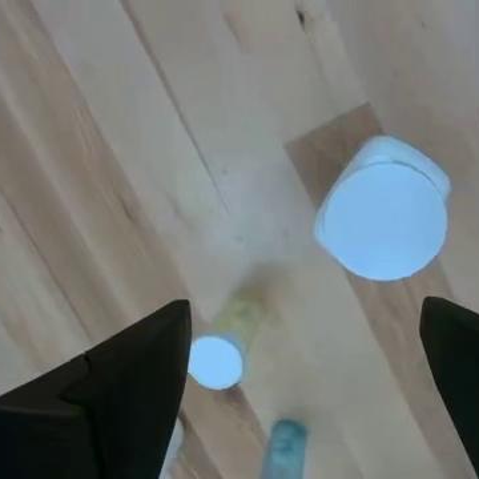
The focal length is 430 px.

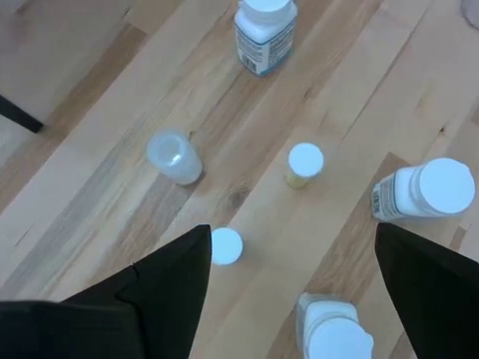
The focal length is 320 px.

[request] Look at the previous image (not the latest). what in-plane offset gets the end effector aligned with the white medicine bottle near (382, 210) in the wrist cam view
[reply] The horizontal and vertical correction to target the white medicine bottle near (382, 210) is 2.7 cm to the right and 1.8 cm up.
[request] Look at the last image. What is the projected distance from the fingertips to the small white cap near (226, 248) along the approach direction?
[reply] Measured along the approach axis, the fingertips are short of the small white cap near (226, 248) by 10.2 cm.
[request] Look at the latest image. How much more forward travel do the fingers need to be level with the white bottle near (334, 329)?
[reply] Ignoring sideways offset, the white bottle near (334, 329) is ahead of the fingertips along the gripper's pointing direction by 5.8 cm.
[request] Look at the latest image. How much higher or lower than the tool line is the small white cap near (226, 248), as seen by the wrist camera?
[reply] In the end effector frame, the vertical misalignment between the approach axis and the small white cap near (226, 248) is 6.5 cm down.
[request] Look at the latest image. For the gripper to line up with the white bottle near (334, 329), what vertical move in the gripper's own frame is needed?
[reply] Aligning the fingers with the white bottle near (334, 329), as seen in the wrist camera, takes a vertical move of 9.6 cm down.
